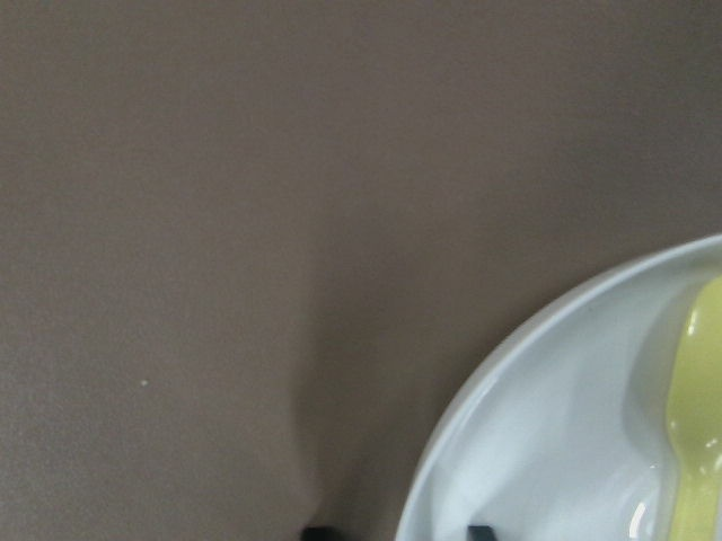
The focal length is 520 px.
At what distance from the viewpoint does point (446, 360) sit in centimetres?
14.7

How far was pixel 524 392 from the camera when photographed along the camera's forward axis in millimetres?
147

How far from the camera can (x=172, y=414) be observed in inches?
5.59

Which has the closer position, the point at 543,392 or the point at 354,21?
the point at 354,21

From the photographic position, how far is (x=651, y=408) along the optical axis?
15.3cm

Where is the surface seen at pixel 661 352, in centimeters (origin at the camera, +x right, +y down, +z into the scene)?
(8.6, 2.3, 15.0)

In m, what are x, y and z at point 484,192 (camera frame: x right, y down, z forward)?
(0.032, -0.021, 0.137)

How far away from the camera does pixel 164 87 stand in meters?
0.12

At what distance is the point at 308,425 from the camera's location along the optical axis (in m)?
0.15

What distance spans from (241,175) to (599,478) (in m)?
0.13

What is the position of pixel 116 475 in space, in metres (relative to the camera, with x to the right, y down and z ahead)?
(-0.068, 0.056, 0.145)

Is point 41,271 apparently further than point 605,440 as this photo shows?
No

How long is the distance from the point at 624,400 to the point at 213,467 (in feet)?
0.39

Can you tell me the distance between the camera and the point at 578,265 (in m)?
0.14

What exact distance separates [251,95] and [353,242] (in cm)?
4.4

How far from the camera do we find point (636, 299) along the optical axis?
14.6 centimetres

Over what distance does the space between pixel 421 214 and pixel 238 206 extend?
0.05 m

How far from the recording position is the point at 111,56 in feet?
0.39

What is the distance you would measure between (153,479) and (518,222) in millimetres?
123
